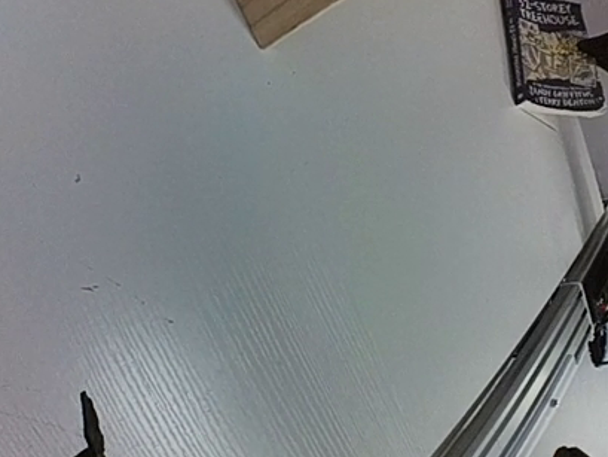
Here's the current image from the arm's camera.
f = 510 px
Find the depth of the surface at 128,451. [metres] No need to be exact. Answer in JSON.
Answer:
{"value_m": 0.27}
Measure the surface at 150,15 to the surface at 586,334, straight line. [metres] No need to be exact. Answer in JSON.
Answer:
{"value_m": 0.66}
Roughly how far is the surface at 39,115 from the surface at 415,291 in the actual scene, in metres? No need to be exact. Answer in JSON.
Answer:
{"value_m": 0.33}
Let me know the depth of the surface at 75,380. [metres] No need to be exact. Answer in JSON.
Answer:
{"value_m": 0.25}
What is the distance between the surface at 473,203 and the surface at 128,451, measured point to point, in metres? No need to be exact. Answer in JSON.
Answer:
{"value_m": 0.40}
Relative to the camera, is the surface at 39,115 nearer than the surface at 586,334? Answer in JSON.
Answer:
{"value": true}
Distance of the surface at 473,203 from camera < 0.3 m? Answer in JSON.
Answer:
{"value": false}
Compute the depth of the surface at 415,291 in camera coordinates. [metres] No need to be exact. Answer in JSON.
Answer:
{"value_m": 0.43}
